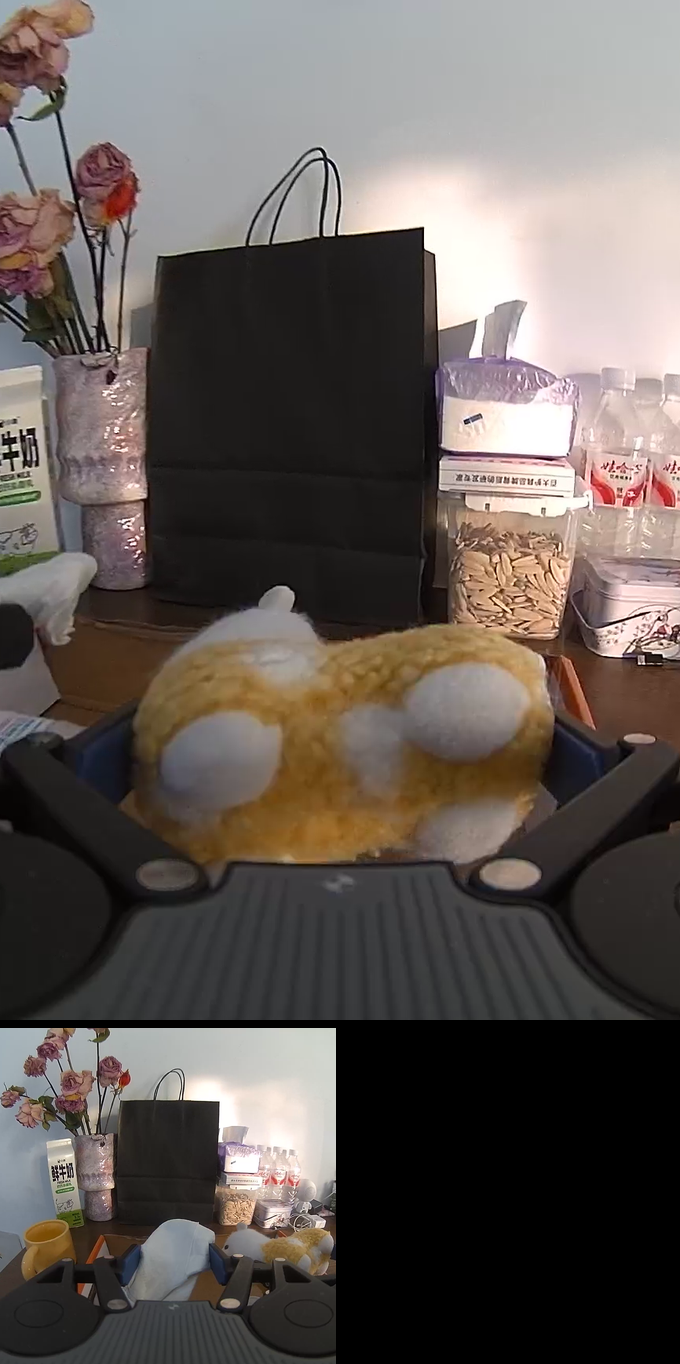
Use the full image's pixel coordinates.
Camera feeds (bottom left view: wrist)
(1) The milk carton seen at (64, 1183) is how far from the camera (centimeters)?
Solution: Approximately 43.2 cm
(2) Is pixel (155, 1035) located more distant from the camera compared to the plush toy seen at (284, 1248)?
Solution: Yes
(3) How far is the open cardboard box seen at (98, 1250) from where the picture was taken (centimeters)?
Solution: Approximately 26.9 cm
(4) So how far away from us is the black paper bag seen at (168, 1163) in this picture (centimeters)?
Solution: Approximately 47.2 cm
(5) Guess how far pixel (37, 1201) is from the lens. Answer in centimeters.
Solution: Approximately 62.6 cm
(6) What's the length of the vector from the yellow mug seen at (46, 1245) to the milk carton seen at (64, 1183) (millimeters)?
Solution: Approximately 211 mm
